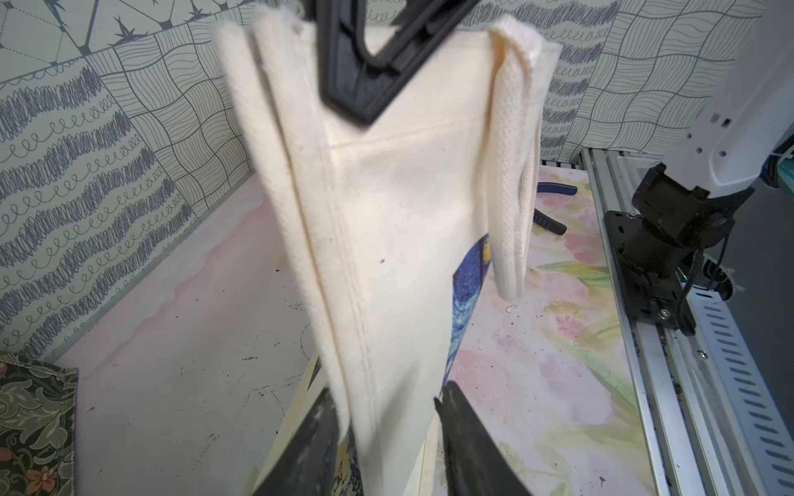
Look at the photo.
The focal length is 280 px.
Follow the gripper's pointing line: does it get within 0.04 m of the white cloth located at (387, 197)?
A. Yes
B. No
B.
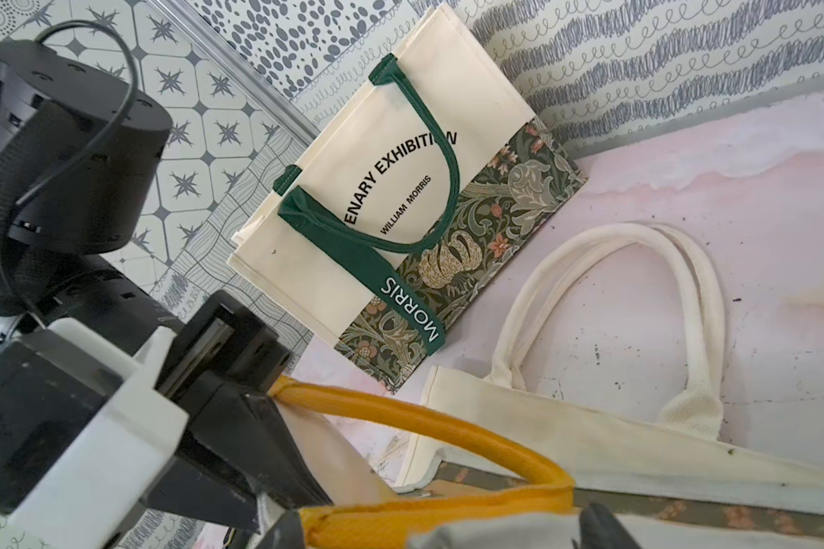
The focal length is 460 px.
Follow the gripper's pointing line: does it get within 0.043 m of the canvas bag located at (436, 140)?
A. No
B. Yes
B.
